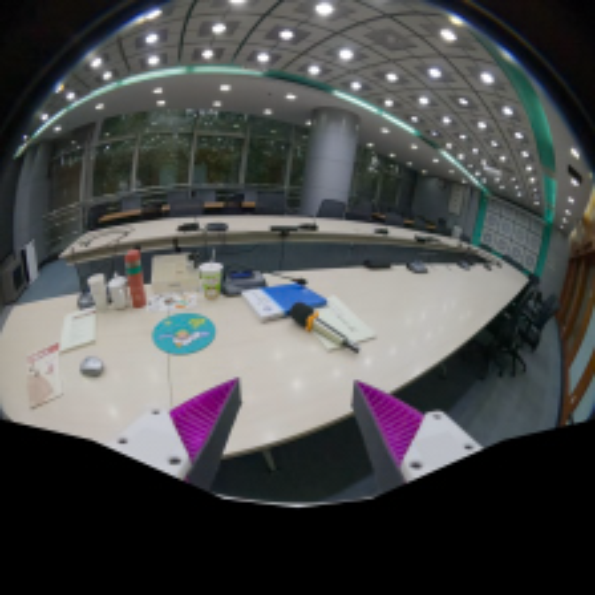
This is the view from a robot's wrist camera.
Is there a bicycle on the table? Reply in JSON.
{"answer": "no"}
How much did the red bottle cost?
The photo can't show what the red bottle cost.
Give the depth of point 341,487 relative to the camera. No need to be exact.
0.88 meters
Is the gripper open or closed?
The gripper is open.
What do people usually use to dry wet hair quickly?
A hair dryer
